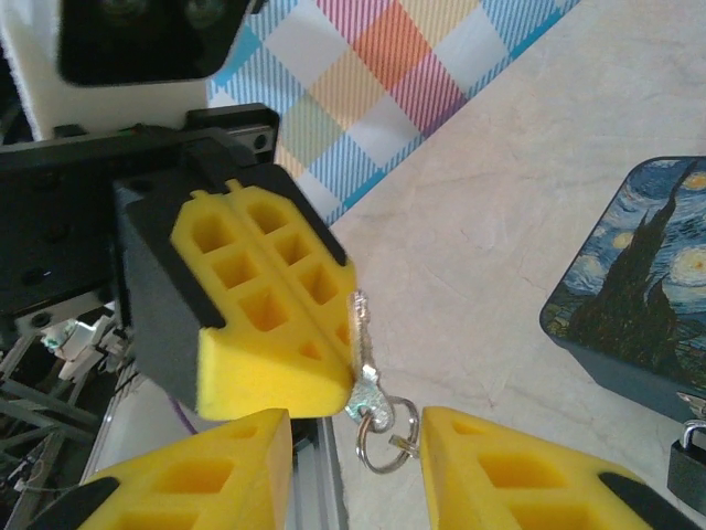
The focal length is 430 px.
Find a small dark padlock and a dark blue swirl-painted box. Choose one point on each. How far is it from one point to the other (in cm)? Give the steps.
Small dark padlock: at (687, 458), depth ≈ 20.5 cm
Dark blue swirl-painted box: at (626, 308), depth ≈ 21.9 cm
Difference in the image plane ≈ 7.3 cm
Depth difference = 21.9 - 20.5 = 1.4 cm
Distance = sqrt(difference in the image plane^2 + depth difference^2) = sqrt(7.3^2 + 1.4^2) = 7.4 cm
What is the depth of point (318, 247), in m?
0.124
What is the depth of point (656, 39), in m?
0.431
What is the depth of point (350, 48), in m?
0.621
